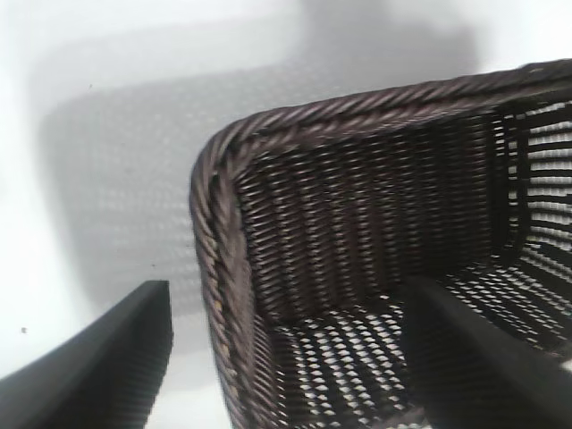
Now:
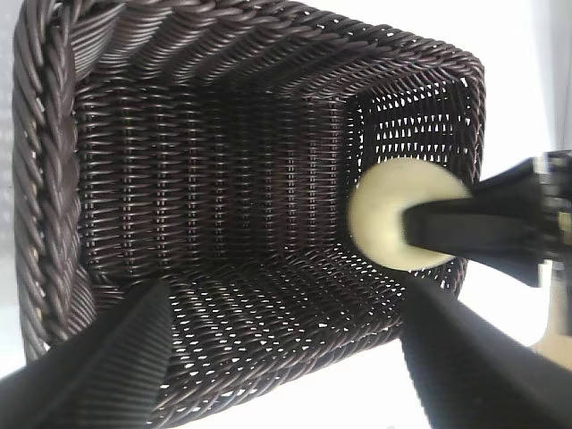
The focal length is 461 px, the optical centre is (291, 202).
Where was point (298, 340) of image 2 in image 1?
hidden
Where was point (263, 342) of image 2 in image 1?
hidden
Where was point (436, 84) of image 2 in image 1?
out of view
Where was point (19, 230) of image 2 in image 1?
[213, 337]
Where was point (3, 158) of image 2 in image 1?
[189, 235]
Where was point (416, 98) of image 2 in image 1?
out of view
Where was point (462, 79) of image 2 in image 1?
out of view
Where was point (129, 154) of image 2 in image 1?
[282, 217]
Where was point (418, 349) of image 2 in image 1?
on the gripper
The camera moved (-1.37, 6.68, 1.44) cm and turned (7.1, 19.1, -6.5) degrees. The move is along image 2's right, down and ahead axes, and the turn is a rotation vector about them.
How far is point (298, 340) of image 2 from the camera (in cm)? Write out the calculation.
In image 1: hidden, so can't triangulate
Depth by eye ≈ 25.6 cm
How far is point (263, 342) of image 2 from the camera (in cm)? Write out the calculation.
In image 1: hidden, so can't triangulate
Depth by eye ≈ 25.0 cm
